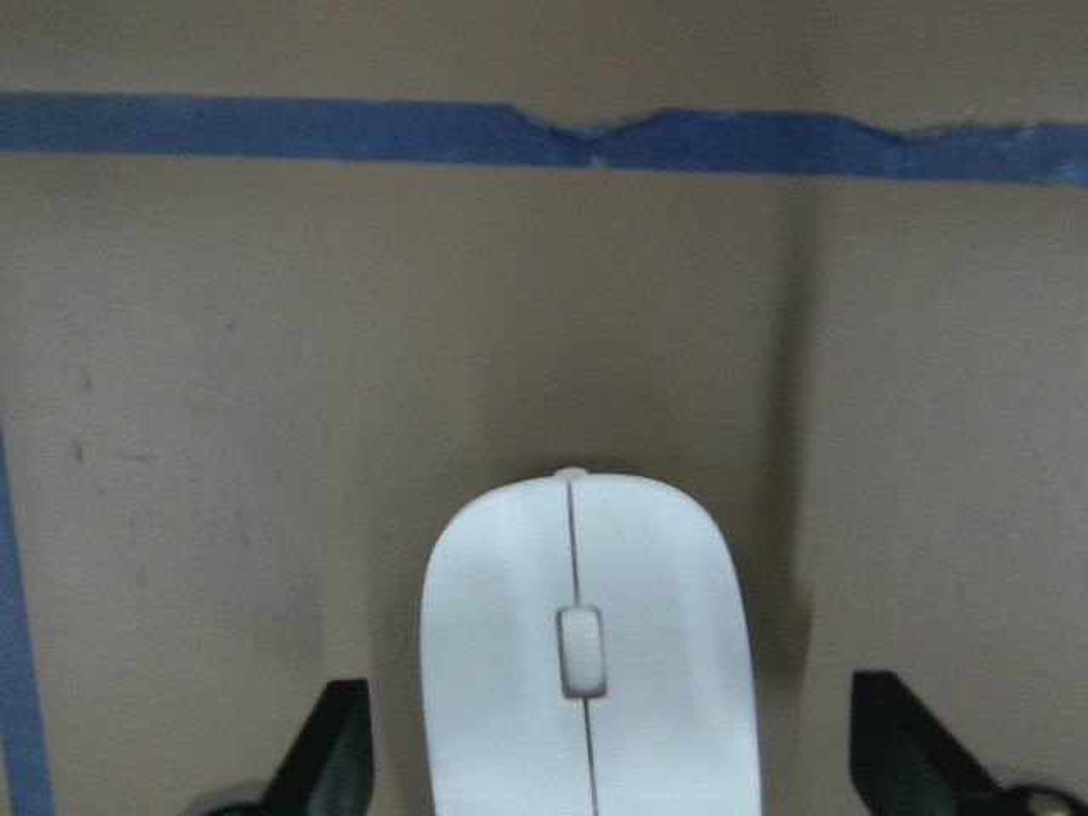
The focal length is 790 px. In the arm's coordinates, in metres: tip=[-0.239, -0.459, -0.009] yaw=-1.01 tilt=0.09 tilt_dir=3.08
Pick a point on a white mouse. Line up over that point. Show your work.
White mouse: pixel (583, 638)
Where the gripper would land: (605, 692)
Gap right in the image ≈ -0.004 m
Gap up in the image ≈ 0.024 m
Image right, in the arm's axes = (cos(yaw), sin(yaw)) = (cos(-1.01), sin(-1.01)) = (0.532, -0.847)
Image up, in the arm's axes = (-sin(yaw), cos(yaw)) = (0.847, 0.532)
Move = gap right × image right + gap up × image up = -0.004 × (0.532, -0.847) + 0.024 × (0.847, 0.532) = (0.018, 0.016) m
New position = tip + move = (-0.239, -0.459) + (0.018, 0.016) = (-0.221, -0.443) m
Length of the move = √(0.018² + 0.016²) = 0.024 m
Lined up already (within 0.02 m)? 0.024 ≥ 0.02, so no
